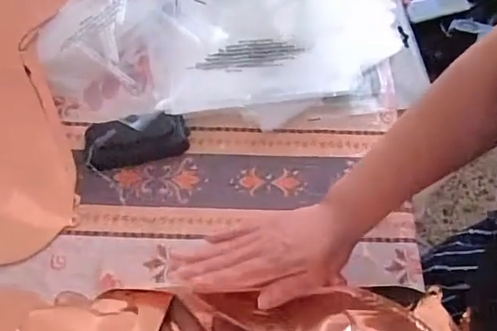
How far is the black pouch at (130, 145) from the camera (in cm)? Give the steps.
Edge pixels: (83, 151), (189, 130)
True size ≈ 11.6 cm
Apparent size = √((189 - 83)² + (151 - 130)²) = 108 px
Focal length ≈ 510 px
Depth = focal length × true size / apparent size = 510 × 11.6 / 108 = 54.8 cm
